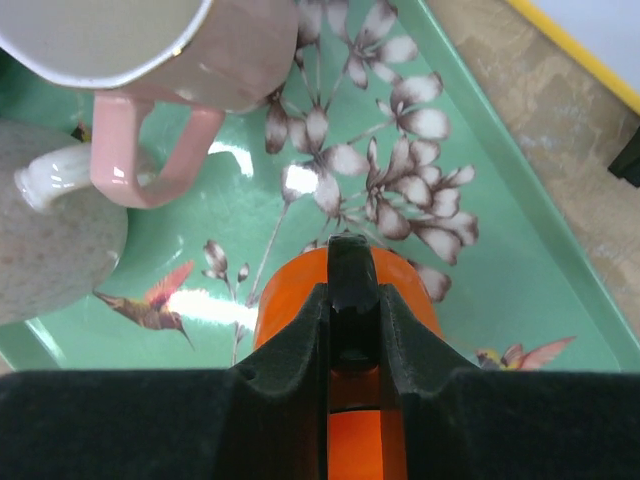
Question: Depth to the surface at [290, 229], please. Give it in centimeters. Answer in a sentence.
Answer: The surface at [290, 229] lies at roughly 24.2 cm from the camera.

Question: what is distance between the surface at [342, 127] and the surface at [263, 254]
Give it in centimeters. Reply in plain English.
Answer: Straight-line distance, the surface at [342, 127] to the surface at [263, 254]: 8.2 cm.

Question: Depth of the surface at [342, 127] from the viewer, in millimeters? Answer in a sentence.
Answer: The range from the camera to the surface at [342, 127] is 227 mm.

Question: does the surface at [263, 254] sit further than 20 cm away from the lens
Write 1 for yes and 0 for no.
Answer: 1

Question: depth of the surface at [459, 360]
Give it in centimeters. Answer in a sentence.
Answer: The camera sees the surface at [459, 360] at a depth of 7.9 cm.

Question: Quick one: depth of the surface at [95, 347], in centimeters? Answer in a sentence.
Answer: The surface at [95, 347] has a depth from the camera of 27.8 cm.

